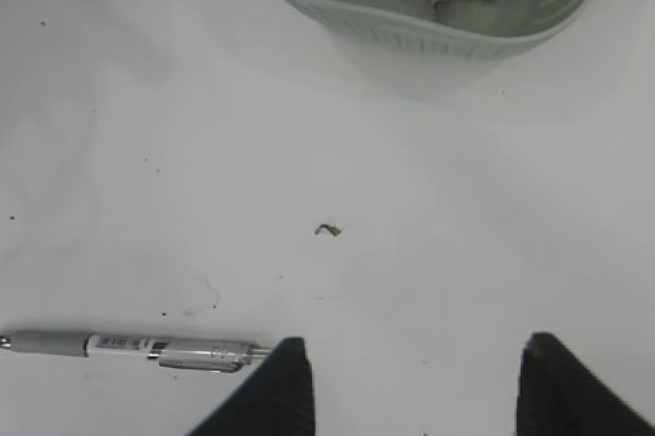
Compared with the jaws, the grey pen at column 129, row 349 is off to the left.
The grey pen at column 129, row 349 lies ahead of the gripper tips, along the gripper axis, by 0.177 meters.
